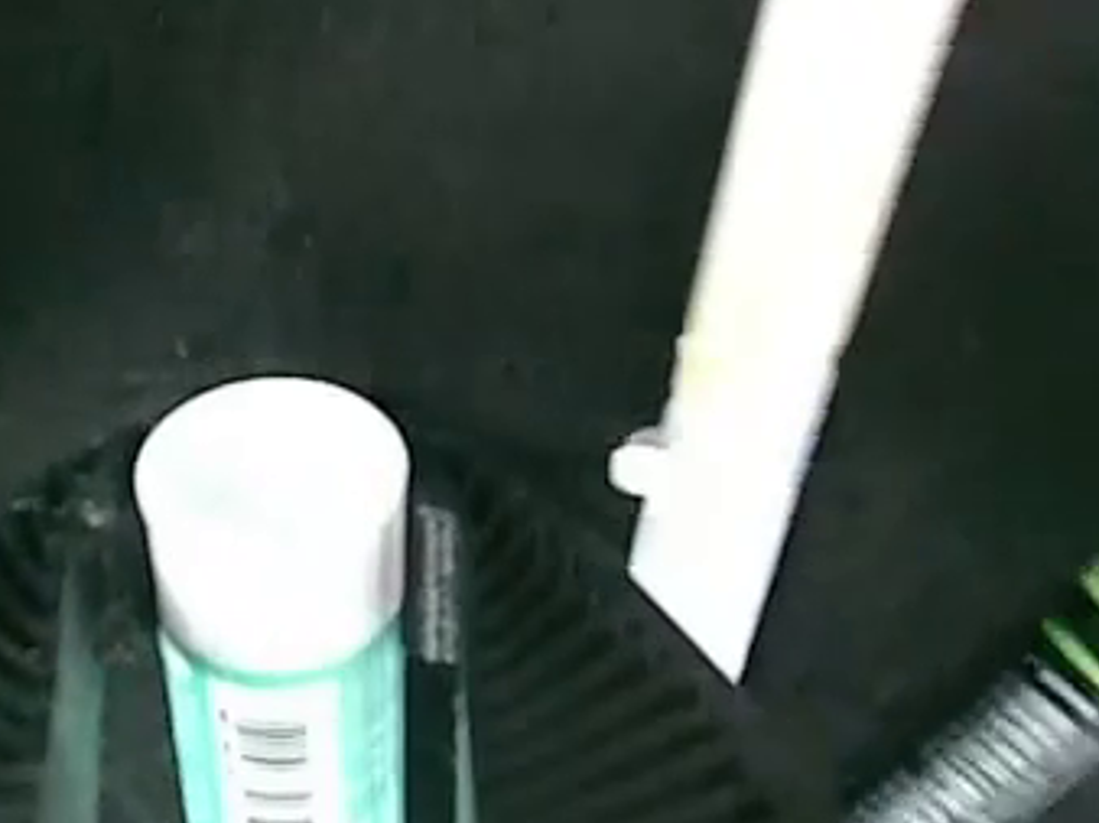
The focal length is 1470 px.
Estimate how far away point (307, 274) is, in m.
0.131
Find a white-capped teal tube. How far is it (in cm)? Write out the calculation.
Position in the image: (274, 483)
Edge pixels: (173, 731), (401, 731)
Apparent size = 401 - 173 = 228 px
True size ≈ 2.0 cm
Distance = focal length * true size / apparent size = 1470 * 2.0 / 228 = 12.9 cm
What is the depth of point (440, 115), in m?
0.123
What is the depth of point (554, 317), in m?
0.132
